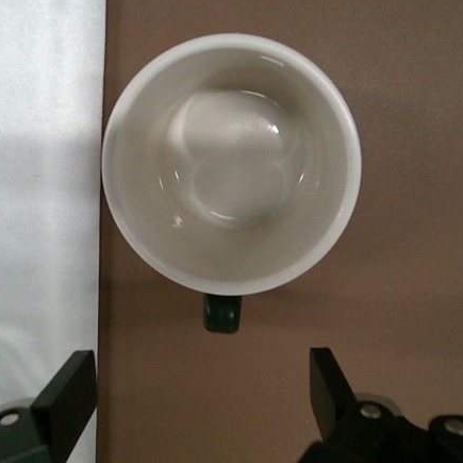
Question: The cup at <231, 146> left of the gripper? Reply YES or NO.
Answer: NO.

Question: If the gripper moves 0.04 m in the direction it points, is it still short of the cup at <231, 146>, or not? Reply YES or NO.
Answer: YES.

